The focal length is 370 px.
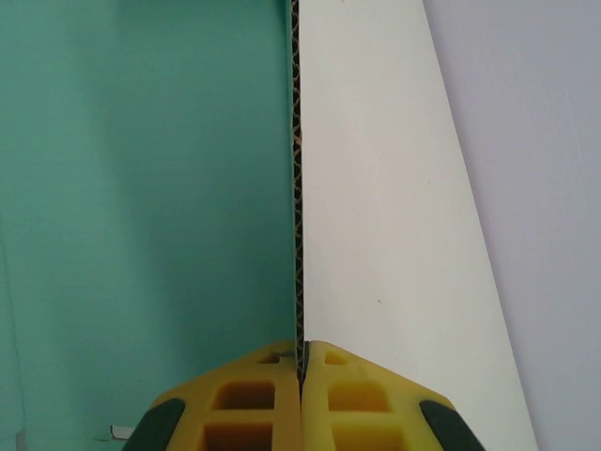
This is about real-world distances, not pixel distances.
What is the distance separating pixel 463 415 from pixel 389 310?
0.552 feet

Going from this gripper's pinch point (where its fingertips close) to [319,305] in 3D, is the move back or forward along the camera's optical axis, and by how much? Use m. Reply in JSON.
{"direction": "forward", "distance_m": 0.163}

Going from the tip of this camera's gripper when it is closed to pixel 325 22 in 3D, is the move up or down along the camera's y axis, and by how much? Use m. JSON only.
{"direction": "up", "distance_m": 0.207}

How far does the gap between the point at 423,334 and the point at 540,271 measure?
219mm

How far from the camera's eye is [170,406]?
0.205 feet

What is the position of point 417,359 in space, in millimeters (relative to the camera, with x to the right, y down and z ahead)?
(104, 122, 332)

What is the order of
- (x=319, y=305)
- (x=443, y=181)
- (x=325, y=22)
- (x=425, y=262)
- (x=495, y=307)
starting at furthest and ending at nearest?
1. (x=495, y=307)
2. (x=443, y=181)
3. (x=425, y=262)
4. (x=325, y=22)
5. (x=319, y=305)

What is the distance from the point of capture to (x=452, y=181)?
43.7 centimetres

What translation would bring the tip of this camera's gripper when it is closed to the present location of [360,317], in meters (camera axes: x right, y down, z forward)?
(0.044, 0.036, 0.191)

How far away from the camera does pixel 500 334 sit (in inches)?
18.78

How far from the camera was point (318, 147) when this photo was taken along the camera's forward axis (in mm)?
279

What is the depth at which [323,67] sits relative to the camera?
0.298m

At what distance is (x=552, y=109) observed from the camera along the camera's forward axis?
399mm

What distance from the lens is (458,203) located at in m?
0.441

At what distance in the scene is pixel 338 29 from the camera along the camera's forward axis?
0.320 meters

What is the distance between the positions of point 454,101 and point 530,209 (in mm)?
164

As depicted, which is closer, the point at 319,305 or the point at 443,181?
the point at 319,305

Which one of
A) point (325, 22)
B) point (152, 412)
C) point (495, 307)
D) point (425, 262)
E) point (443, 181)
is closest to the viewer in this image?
point (152, 412)

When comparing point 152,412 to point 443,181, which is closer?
point 152,412

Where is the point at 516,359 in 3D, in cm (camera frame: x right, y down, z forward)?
(30.2, 18.9, 51.1)

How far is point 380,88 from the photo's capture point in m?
0.354

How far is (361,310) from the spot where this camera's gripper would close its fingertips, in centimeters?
20.1

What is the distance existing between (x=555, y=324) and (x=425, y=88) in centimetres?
33.9

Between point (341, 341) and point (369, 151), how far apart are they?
16.4 cm

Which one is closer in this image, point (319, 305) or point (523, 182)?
point (319, 305)

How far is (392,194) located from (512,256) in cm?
24.1

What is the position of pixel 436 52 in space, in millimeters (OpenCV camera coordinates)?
(171, -221, 465)
